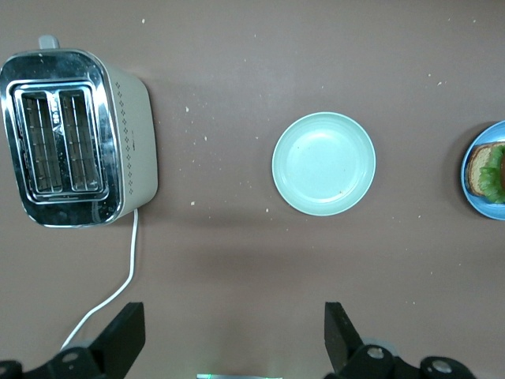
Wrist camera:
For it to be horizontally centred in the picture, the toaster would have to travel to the right.
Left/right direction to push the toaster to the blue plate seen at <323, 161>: right.
